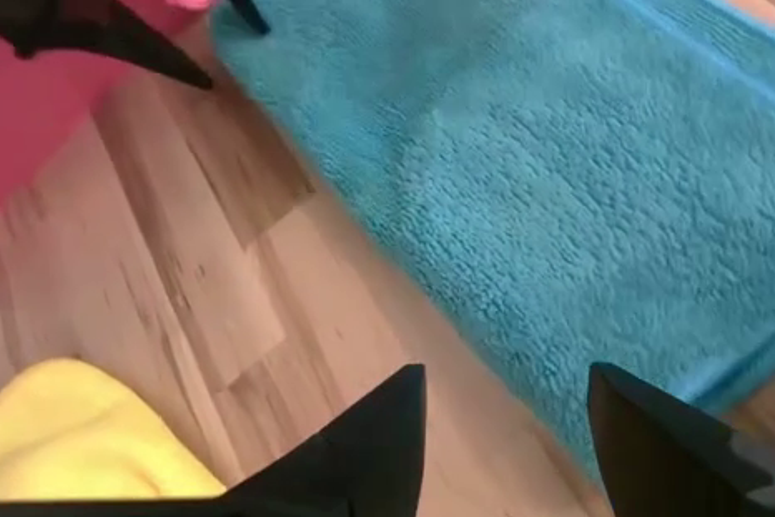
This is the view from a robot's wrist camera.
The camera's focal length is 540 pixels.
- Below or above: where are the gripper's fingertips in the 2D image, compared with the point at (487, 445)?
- Above.
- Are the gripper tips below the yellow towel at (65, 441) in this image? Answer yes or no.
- No.
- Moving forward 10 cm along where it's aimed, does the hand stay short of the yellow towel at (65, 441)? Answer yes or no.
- No.
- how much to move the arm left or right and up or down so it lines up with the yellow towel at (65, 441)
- 16.9 cm left, 7.4 cm down.
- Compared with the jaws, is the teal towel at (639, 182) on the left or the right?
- Right.
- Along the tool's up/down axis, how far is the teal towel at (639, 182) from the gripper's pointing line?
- 2.7 cm up.
